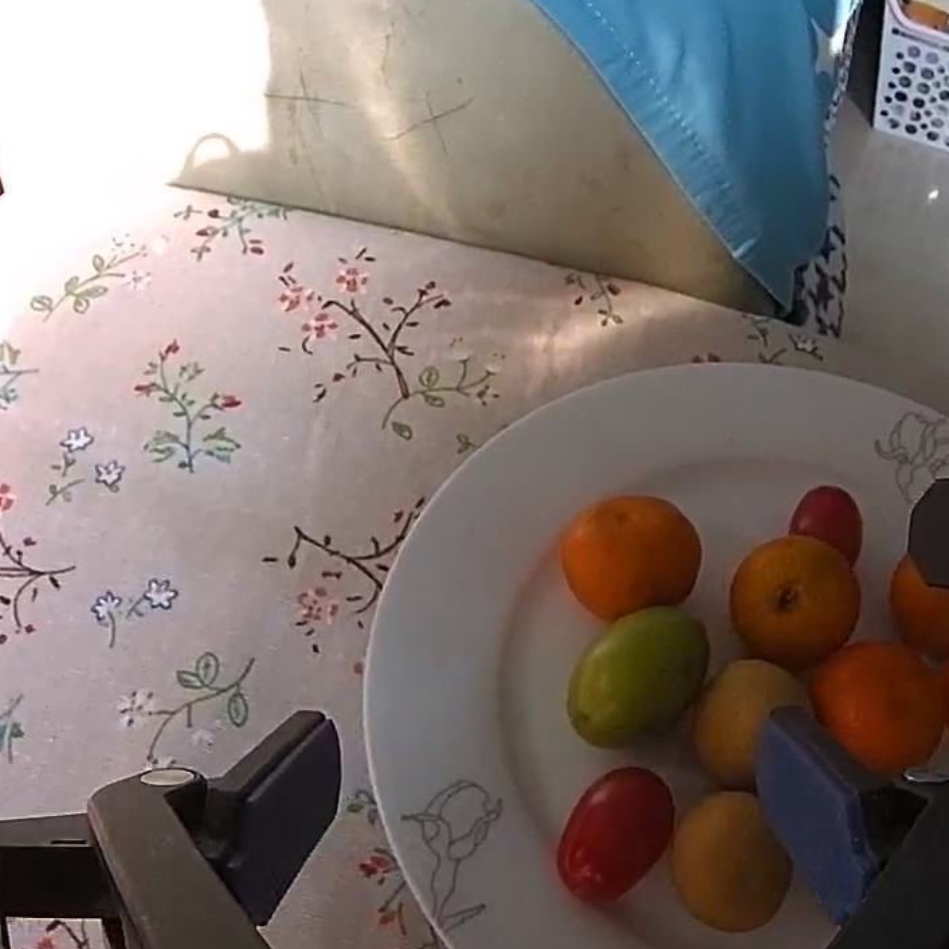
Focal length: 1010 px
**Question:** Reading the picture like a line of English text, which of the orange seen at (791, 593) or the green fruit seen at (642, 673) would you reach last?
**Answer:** the orange

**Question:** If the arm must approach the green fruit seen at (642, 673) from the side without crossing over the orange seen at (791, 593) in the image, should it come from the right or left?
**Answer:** left

